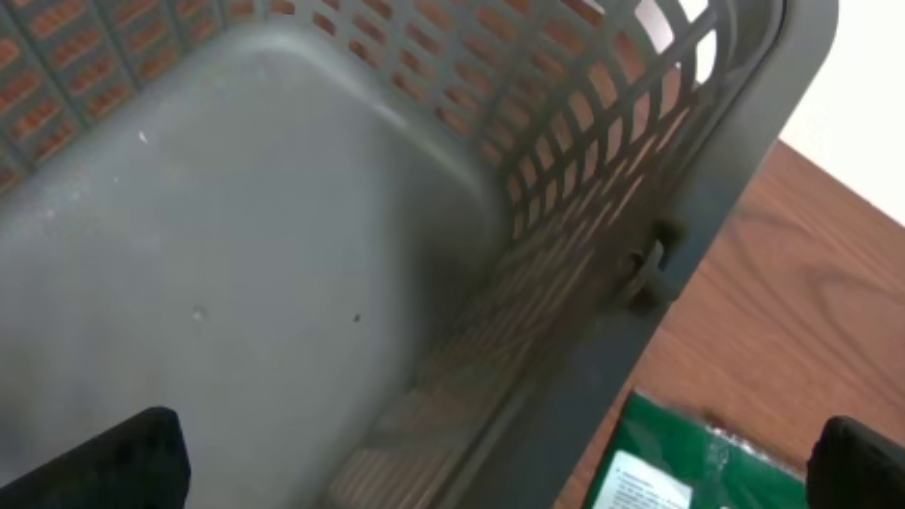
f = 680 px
the grey plastic lattice basket at pixel (439,57) offset left or right of the gripper:
3.8 cm left.
the grey plastic lattice basket at pixel (439,57) ahead of fingertips along the gripper's axis:
33.9 cm.
